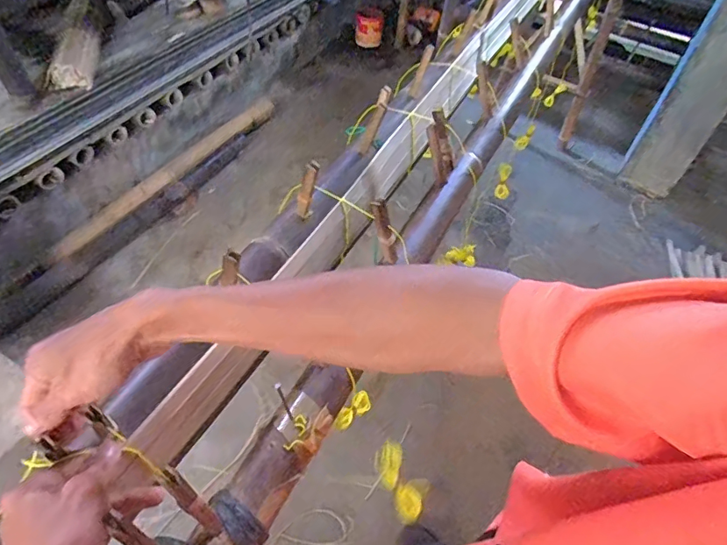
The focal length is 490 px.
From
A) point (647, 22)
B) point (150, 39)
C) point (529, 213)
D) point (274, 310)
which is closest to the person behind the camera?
point (274, 310)

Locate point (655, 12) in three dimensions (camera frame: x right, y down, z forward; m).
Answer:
(1.137, -1.012, 1.900)

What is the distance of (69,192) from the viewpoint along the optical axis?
1462 millimetres

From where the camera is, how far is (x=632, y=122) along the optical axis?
1.97m

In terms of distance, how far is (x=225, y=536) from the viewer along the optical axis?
1.171 ft

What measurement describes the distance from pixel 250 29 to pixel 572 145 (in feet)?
4.28

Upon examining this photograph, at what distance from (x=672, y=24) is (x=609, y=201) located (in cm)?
81.4

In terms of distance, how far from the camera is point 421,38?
2272 mm

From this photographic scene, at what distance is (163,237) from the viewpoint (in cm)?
153.0

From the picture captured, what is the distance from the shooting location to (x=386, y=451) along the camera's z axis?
0.50 m

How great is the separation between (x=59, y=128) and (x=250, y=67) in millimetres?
755

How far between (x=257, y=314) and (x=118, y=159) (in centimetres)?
147.2

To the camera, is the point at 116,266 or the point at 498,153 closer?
the point at 116,266

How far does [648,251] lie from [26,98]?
1.97 m

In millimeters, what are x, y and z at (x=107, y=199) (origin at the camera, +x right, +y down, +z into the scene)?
(-819, -234, 1559)

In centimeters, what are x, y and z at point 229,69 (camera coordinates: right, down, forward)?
(-49.4, -74.8, 179.6)

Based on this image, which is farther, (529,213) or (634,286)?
(529,213)

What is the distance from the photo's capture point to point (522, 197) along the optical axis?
175.3cm

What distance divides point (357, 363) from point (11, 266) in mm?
1454

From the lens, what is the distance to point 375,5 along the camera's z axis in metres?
2.13

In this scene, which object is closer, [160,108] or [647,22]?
[160,108]

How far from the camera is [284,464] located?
1.308 feet

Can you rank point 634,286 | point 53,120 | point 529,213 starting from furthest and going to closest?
point 529,213 → point 53,120 → point 634,286
